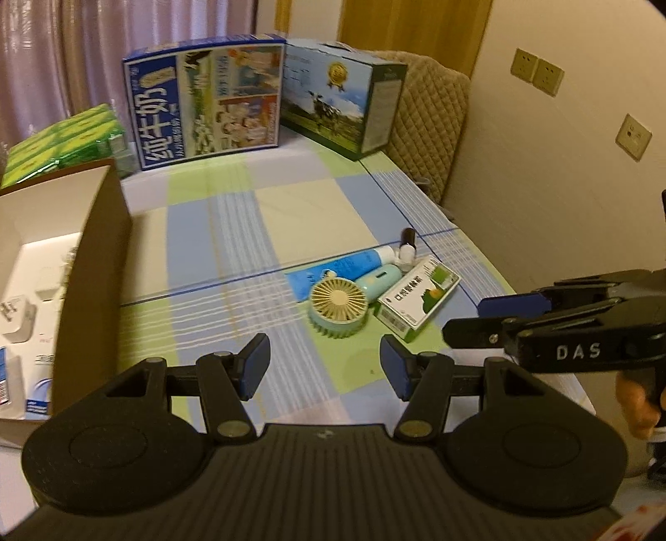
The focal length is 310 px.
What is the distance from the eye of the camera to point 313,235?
0.439 m

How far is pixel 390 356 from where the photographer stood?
0.130 metres

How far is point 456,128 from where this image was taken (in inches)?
33.61

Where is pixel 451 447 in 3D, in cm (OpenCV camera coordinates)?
(2.4, 3.5, 4.9)

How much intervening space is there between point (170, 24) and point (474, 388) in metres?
1.531

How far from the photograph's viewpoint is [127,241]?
1.249 ft

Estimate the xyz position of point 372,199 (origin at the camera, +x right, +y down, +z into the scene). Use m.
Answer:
(0.079, -0.111, 0.518)

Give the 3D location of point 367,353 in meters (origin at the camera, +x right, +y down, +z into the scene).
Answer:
(0.045, 0.097, 0.327)

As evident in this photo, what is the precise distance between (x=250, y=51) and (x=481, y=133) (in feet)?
2.561

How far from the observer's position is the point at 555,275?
74.6cm

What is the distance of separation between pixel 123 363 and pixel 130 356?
0.038ft

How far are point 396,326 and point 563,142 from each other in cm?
75.0

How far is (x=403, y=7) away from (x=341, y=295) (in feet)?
2.434

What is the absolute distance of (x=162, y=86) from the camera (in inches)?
15.73

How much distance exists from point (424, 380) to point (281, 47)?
546 millimetres

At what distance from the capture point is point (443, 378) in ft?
0.280

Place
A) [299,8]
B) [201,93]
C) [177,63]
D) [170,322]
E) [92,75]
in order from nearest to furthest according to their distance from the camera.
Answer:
[170,322], [177,63], [201,93], [299,8], [92,75]

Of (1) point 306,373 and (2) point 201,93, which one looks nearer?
(1) point 306,373

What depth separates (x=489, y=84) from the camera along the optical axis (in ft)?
2.505

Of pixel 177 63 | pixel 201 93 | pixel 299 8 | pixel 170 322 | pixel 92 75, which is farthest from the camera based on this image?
pixel 92 75

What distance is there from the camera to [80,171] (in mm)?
314

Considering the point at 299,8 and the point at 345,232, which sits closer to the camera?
the point at 345,232

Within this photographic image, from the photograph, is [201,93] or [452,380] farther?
[201,93]
